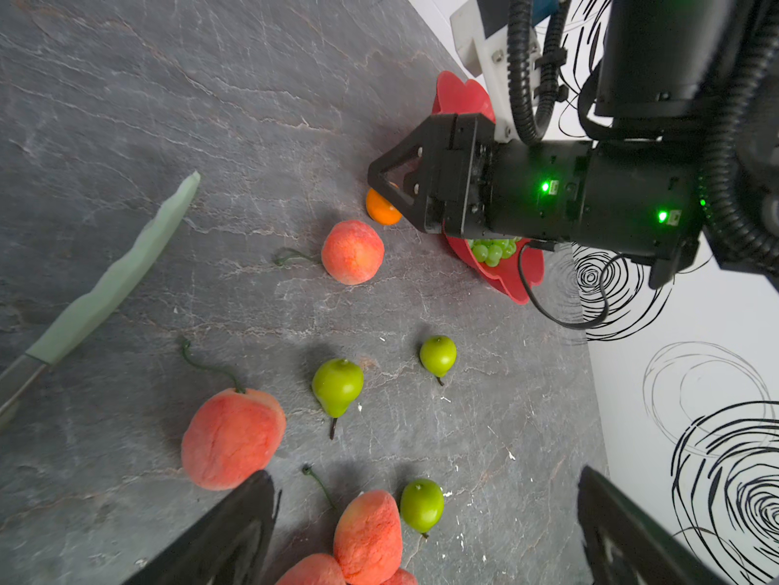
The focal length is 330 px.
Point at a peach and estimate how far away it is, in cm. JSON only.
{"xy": [367, 539], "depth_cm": 17.7}
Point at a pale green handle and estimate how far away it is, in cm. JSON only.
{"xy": [87, 311], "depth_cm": 11.7}
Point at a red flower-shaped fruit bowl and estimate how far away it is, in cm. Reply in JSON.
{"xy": [461, 98], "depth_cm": 37.8}
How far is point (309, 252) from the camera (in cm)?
22.8
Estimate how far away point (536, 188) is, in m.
0.190
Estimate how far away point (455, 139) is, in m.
0.188
